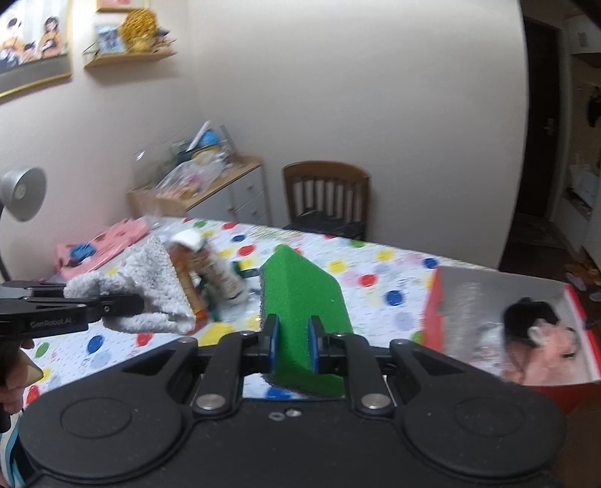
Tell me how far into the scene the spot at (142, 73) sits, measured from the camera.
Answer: 88.9 centimeters.
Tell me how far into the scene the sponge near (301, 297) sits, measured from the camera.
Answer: 17.3 centimeters.
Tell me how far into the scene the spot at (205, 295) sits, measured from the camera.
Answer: 52.0 centimeters.
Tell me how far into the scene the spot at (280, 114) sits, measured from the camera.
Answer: 117.4 centimeters.
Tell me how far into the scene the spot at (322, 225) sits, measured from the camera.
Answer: 121.9 centimeters.
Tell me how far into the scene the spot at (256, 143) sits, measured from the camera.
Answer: 129.6 centimeters.
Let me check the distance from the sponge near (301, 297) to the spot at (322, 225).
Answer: 106.4 centimeters.
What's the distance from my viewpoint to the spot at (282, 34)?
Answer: 94.8 centimeters.
